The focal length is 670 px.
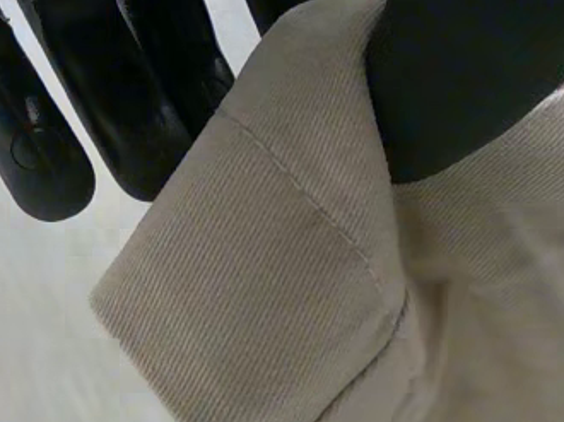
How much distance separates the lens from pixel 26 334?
1.911 feet

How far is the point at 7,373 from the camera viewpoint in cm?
56.8

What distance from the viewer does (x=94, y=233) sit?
2.043 ft

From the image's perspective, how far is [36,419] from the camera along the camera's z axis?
55.6 cm

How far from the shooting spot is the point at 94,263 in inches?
24.13
